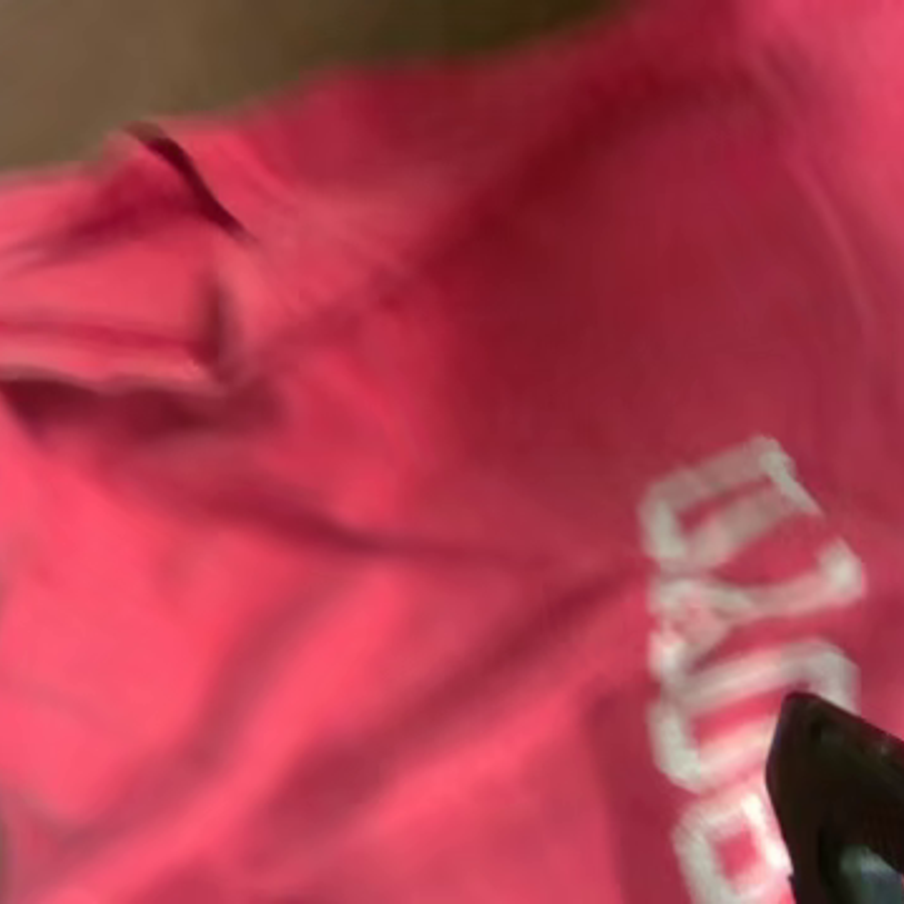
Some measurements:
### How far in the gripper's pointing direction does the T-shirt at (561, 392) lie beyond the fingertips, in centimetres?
roughly 10.2cm

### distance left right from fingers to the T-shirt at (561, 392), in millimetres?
42mm right

